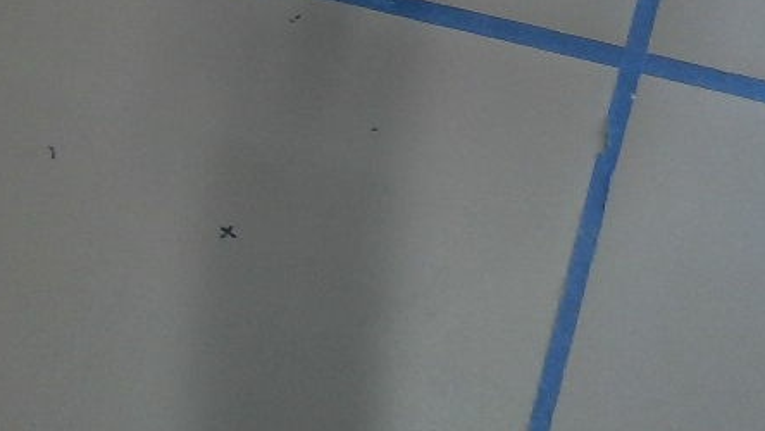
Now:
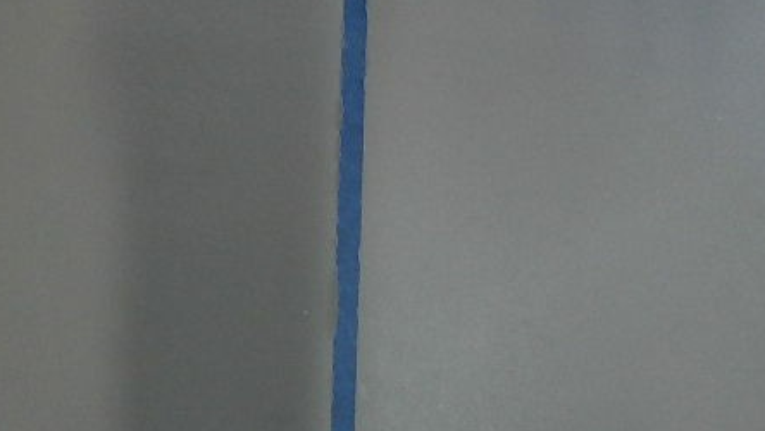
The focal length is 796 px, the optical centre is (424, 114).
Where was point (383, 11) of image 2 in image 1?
[619, 209]
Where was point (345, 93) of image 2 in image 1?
[571, 273]
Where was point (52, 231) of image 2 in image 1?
[283, 340]
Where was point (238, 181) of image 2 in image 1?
[460, 330]
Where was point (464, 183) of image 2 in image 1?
[659, 372]
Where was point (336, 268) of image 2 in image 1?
[530, 424]
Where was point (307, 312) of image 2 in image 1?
out of view
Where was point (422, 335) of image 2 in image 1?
out of view
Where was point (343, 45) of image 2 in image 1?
[579, 231]
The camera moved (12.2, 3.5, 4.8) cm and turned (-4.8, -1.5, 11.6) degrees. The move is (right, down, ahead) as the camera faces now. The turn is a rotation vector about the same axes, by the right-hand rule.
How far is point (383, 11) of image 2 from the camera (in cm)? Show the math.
In image 1: (619, 209)
Lens distortion: small
With the camera's turn undone = (619, 209) rotated by (4.8, 1.5, -11.6) degrees = (649, 99)
Shift in x = 649 - 383 = 266 px
Pixels from centre = 649 - 424 = 225 px
Depth = (focal length × move right - pixels from centre × move ahead) / shift = (796 × 12.2 - 225 × 4.8) / 266 = (9711.2 - 1080) / 266 = 8631.2 / 266 = 32.4 cm
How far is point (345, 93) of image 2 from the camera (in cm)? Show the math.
In image 1: (571, 273)
Lens distortion: small
With the camera's turn undone = (571, 273) rotated by (4.8, 1.5, -11.6) degrees = (613, 171)
Shift in x = 613 - 345 = 268 px
Pixels from centre = 613 - 424 = 189 px
Depth = (focal length × move right - pixels from centre × move ahead) / shift = (796 × 12.2 - 189 × 4.8) / 268 = (9711.2 - 907.2) / 268 = 8804 / 268 = 32.9 cm
